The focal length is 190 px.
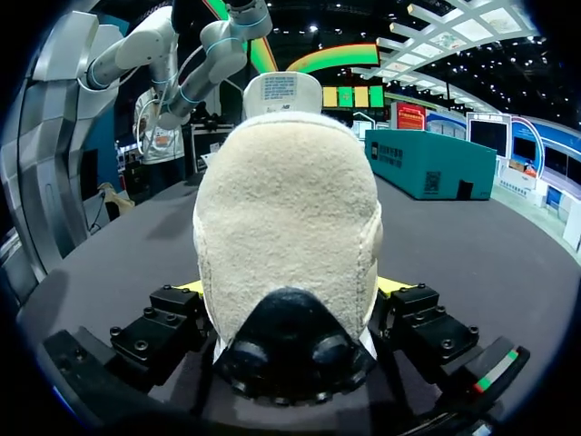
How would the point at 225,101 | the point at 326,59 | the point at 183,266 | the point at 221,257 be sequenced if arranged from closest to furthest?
the point at 221,257
the point at 183,266
the point at 225,101
the point at 326,59

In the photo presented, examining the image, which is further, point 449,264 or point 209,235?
point 449,264

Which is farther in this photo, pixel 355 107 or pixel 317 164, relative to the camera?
pixel 355 107

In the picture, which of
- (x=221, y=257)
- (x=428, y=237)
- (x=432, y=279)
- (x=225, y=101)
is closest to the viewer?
(x=221, y=257)

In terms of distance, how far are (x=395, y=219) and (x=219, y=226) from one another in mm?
264

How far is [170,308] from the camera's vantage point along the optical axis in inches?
2.39

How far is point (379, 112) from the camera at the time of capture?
582.4 centimetres

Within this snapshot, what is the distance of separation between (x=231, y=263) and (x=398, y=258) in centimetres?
17.6

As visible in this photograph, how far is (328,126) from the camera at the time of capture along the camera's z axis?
6.3 cm

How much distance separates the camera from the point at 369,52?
15.489 ft

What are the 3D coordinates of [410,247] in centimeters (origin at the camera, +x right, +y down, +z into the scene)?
(13.3, 4.4, 18.8)

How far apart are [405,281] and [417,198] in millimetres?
258

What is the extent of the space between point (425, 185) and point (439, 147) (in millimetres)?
86

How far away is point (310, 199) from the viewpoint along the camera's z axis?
0.059 meters

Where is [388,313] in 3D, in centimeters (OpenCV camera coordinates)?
(4.4, 4.9, 7.2)

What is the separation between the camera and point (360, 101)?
5757 mm

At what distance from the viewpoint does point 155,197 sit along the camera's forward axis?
1.283 feet

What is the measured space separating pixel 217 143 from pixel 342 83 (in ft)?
19.879

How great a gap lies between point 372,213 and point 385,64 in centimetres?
827.7

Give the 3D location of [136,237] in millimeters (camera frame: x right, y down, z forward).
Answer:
(-237, 43, 214)

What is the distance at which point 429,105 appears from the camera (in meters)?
5.663

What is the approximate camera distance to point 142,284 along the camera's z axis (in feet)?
0.437

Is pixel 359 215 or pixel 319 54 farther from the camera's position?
pixel 319 54
